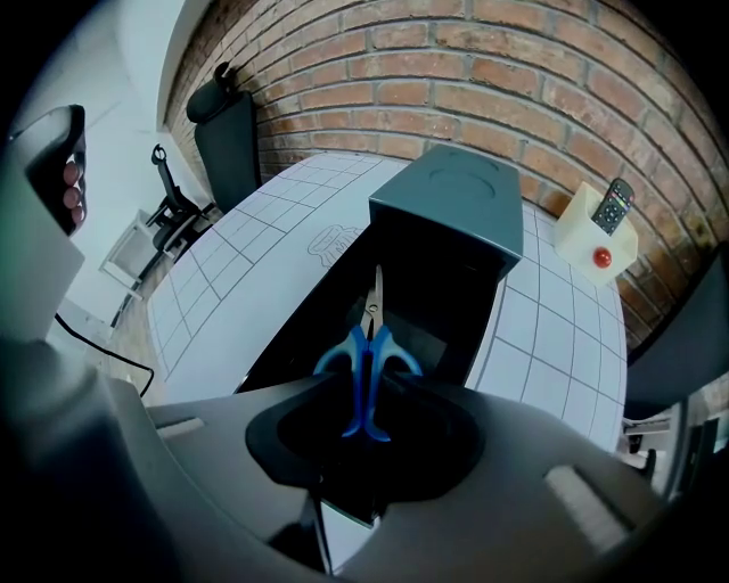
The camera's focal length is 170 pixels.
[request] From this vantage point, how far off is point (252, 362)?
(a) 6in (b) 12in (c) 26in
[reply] a
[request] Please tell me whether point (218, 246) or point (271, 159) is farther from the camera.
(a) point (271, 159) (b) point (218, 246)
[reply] a
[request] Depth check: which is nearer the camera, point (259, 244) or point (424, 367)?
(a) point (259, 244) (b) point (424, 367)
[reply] b
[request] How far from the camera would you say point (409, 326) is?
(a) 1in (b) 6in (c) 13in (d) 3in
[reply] b
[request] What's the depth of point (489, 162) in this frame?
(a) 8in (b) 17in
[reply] a
